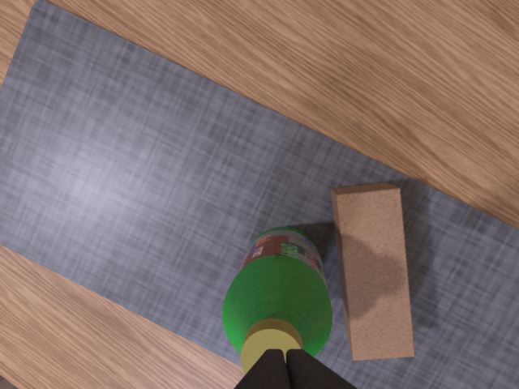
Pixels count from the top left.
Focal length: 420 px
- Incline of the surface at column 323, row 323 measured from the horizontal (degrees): 60
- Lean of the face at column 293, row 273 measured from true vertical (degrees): 30
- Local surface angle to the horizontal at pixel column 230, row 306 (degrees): 60
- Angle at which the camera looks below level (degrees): 82
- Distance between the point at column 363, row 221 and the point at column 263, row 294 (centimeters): 11.3
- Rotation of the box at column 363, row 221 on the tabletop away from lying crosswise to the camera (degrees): 83
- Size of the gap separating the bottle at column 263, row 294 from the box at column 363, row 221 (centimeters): 1.5
